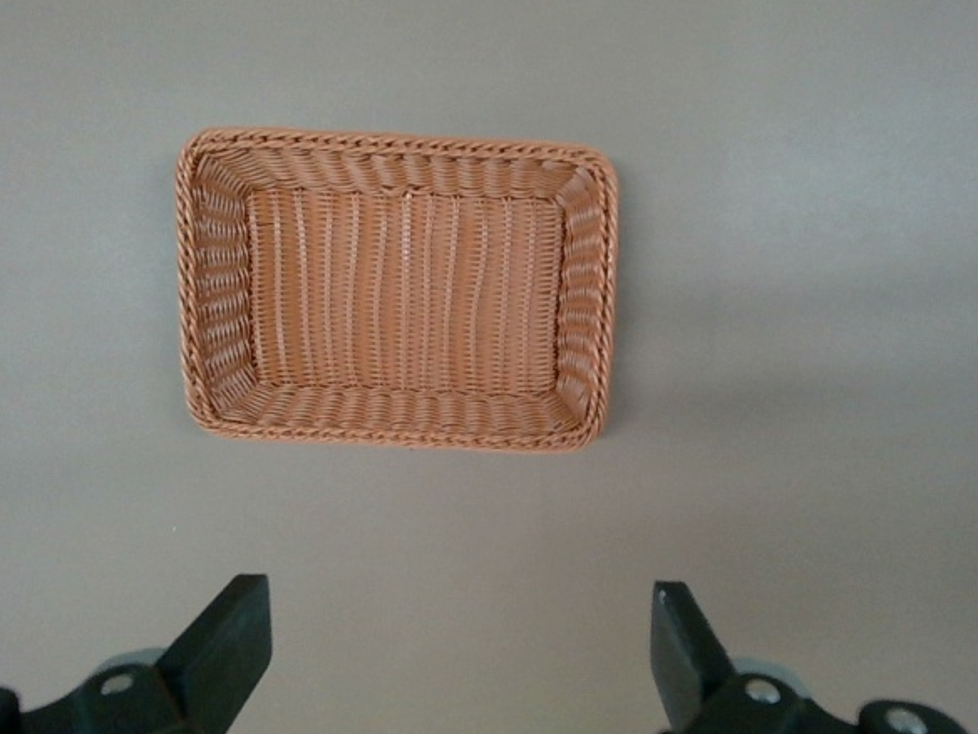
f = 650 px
**Is the gripper to the left of the brown basket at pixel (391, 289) in the image? Return a boolean.**
false

**How far does the TCP still need to travel forward to reach the level of the brown basket, in centimeters? Reply in plain English.**
42.1 cm more.

**which way in the cam pic up or down so the jaws face the brown basket
Reply in plain English.**
Go up.

